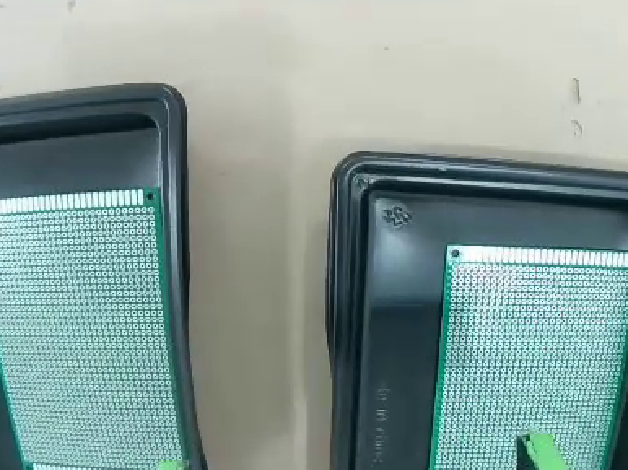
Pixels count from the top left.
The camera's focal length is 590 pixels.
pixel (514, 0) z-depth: 19.5cm
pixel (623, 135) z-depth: 20.1cm
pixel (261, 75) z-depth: 20.0cm
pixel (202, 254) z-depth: 20.9cm
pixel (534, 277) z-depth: 20.9cm
